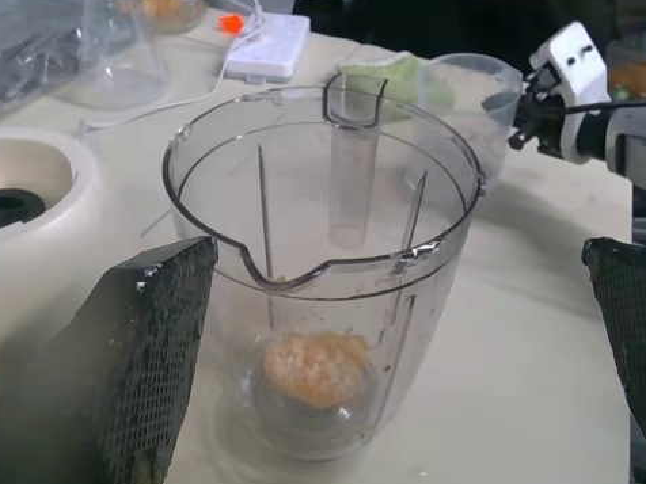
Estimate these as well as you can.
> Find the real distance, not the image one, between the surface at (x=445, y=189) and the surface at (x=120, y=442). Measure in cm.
Approximately 19.5cm.
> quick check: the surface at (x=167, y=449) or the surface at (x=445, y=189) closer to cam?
The surface at (x=167, y=449).
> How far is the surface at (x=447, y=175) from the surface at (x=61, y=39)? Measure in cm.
Approximately 54.0cm.
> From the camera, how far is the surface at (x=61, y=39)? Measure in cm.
Approximately 59.8cm.
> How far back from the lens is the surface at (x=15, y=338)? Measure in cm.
Approximately 24.3cm.
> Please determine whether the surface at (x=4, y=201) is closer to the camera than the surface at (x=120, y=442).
No.
